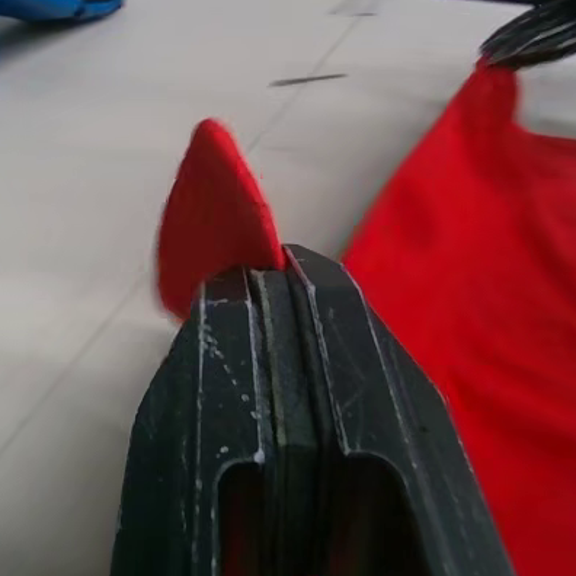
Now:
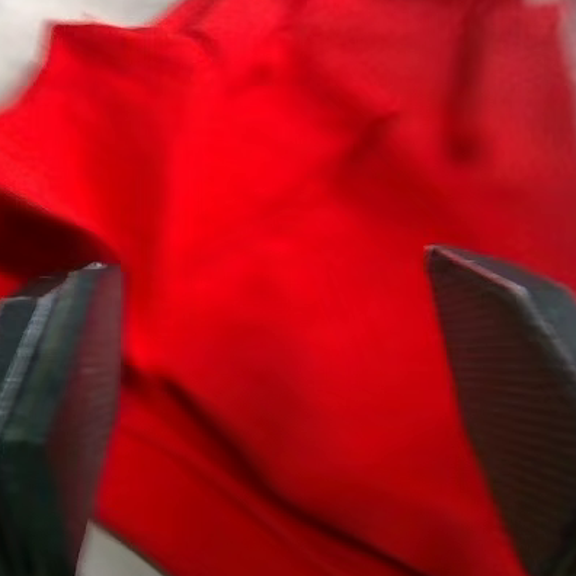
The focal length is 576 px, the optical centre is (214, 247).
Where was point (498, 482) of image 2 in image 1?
on the gripper
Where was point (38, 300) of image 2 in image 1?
on the gripper
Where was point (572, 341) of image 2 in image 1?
on the gripper
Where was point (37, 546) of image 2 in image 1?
on the gripper
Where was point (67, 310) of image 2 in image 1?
on the gripper
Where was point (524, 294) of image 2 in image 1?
on the gripper
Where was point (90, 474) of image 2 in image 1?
on the gripper
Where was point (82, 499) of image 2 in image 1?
on the gripper
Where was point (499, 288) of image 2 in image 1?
on the gripper
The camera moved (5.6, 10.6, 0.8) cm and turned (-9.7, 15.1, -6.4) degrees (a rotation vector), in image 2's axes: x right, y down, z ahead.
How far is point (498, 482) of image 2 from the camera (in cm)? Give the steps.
In image 1: it moves with the camera, so can't triangulate
Depth ≈ 7.5 cm
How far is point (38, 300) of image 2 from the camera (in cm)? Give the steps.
In image 1: it moves with the camera, so can't triangulate
Depth ≈ 7.2 cm
